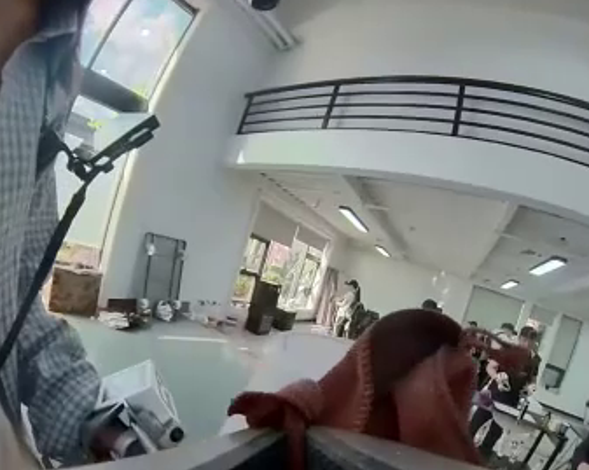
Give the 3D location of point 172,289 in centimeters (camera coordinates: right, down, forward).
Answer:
(-172.2, 70.3, 345.6)

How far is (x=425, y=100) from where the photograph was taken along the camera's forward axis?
263.7 cm

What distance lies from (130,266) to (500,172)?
4081 millimetres

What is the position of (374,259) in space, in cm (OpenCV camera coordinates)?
(170.0, 48.0, 545.1)

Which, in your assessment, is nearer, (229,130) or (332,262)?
(229,130)

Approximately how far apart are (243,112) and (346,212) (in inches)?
86.59

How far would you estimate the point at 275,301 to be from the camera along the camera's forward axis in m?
4.716

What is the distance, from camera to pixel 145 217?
125.59 inches

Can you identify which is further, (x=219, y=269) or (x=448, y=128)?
(x=219, y=269)

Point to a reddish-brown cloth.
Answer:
(381, 369)

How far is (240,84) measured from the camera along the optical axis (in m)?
3.937

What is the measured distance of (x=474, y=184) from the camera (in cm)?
206.1

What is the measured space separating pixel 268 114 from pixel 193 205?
5.421 ft

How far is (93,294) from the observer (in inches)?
101.45

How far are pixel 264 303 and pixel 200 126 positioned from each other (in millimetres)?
2985

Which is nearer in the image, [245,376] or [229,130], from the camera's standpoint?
[245,376]

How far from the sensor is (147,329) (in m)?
2.668

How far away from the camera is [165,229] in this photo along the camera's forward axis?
339.0 cm
